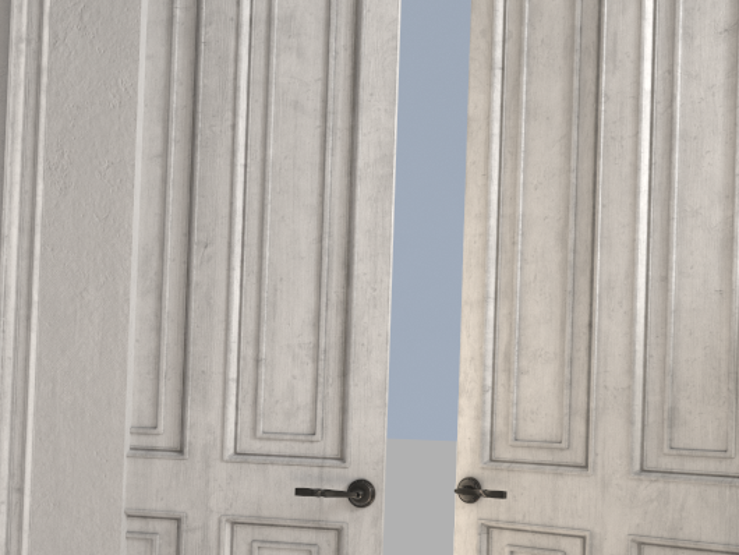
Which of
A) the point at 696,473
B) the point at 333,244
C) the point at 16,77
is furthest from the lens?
the point at 16,77

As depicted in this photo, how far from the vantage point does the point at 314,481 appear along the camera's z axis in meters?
3.45

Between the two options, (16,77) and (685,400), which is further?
(16,77)

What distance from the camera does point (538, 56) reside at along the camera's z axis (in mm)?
3747

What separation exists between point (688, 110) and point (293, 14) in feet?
3.77

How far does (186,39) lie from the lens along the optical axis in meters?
3.72

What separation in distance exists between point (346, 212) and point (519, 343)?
0.65 m

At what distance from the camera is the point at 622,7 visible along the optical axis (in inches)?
140

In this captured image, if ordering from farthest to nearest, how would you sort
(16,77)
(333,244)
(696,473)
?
(16,77) → (333,244) → (696,473)

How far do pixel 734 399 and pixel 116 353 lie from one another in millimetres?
1749

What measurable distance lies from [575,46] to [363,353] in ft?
3.57

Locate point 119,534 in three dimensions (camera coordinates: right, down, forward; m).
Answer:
(-0.74, 0.76, 3.57)

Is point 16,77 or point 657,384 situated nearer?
point 657,384

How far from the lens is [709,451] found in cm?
328

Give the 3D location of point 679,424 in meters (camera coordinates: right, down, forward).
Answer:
(0.84, 0.40, 3.34)

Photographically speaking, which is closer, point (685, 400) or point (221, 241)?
point (685, 400)

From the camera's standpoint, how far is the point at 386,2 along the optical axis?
11.6 ft

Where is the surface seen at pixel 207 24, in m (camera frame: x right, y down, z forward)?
(-0.48, -0.74, 3.69)

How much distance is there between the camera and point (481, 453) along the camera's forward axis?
145 inches

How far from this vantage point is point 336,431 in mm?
3472

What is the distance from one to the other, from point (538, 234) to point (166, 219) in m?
1.10

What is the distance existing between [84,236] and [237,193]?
50 centimetres

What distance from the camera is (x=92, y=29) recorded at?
377cm
